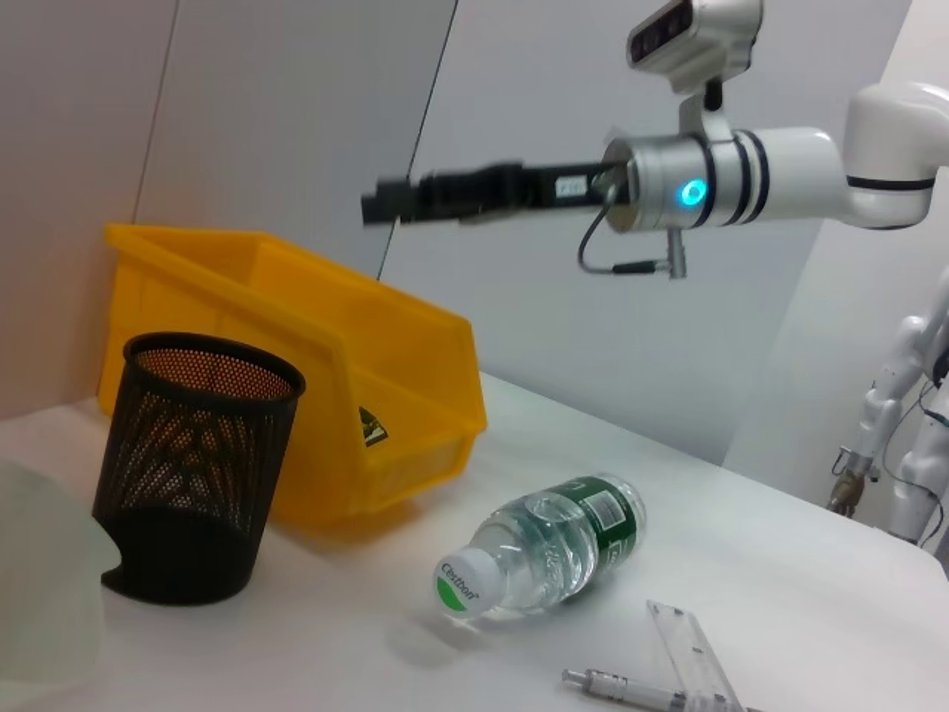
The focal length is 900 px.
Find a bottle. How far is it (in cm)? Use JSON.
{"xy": [558, 537], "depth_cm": 48.1}
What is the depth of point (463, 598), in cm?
43.2
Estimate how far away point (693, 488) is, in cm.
77.7
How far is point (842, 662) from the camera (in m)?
0.55
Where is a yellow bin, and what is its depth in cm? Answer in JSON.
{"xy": [377, 352], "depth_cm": 60.8}
